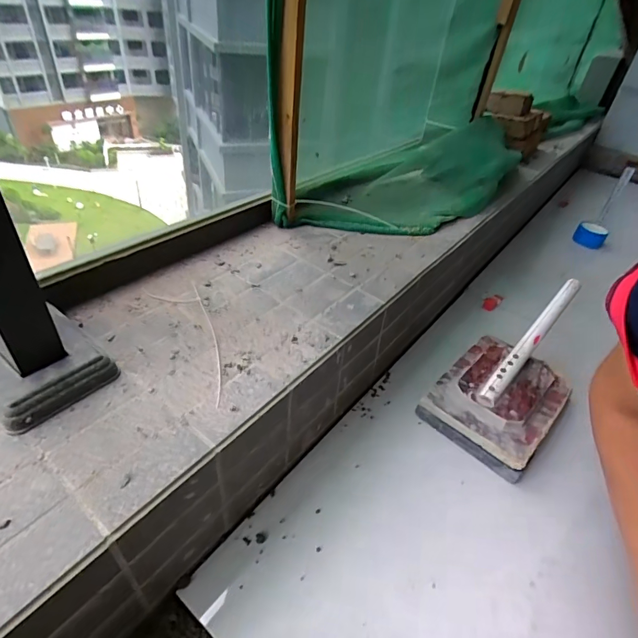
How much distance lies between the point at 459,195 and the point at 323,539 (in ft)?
2.198

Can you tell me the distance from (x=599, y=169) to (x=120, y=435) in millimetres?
2005

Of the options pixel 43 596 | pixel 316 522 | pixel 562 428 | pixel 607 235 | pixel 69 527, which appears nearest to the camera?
pixel 43 596

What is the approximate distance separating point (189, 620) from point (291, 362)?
10.67 inches

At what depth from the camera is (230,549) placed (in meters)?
0.453

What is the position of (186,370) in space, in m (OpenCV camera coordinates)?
(-0.139, 0.054, 0.432)

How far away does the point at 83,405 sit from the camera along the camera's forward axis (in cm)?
38.2

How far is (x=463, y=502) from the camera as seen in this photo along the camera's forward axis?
20.58 inches

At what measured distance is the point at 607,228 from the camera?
1.143 meters

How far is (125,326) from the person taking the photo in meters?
0.467

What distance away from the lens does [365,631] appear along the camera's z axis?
0.407 meters

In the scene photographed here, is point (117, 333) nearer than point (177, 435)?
No

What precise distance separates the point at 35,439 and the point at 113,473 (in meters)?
0.080

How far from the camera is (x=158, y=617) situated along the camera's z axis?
40.2 cm

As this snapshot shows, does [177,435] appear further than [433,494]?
No

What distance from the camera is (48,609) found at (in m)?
0.281

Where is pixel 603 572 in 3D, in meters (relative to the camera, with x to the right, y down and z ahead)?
(0.326, 0.290, 0.471)

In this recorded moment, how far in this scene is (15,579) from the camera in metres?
0.277

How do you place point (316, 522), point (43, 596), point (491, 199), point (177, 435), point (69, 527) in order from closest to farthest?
1. point (43, 596)
2. point (69, 527)
3. point (177, 435)
4. point (316, 522)
5. point (491, 199)

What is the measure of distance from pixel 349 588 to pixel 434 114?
3.083 ft

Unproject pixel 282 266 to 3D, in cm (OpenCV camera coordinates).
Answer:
(-5.3, -7.6, 59.4)

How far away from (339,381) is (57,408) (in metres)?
0.312

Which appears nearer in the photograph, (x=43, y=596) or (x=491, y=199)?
(x=43, y=596)
